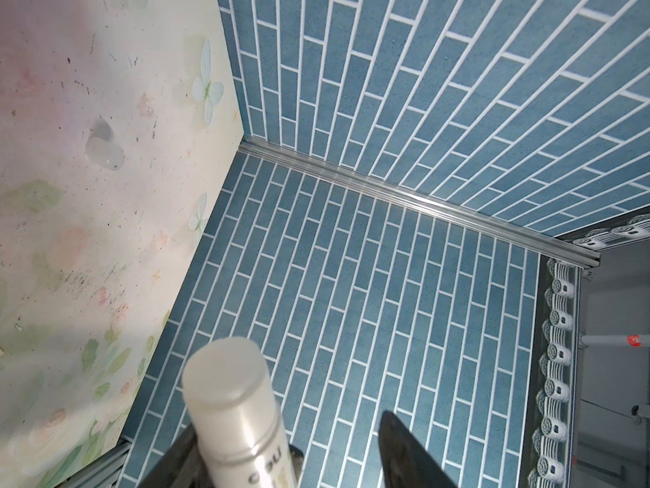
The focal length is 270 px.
**The white glue stick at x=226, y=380 is on the left or the right of the end effector?**
Left.

